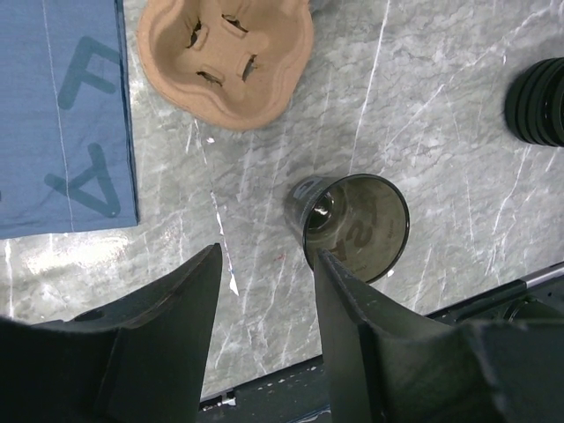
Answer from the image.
In terms of depth, which comes first from the camera: the spot at pixel [242, 55] or the spot at pixel [315, 407]?
Answer: spot at pixel [242, 55]
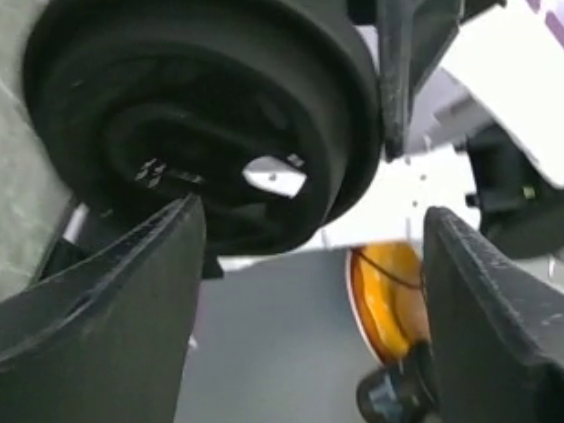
In terms of depth, which comes first from the camera: the spot at pixel [506, 93] or the spot at pixel [407, 55]?
Answer: spot at pixel [407, 55]
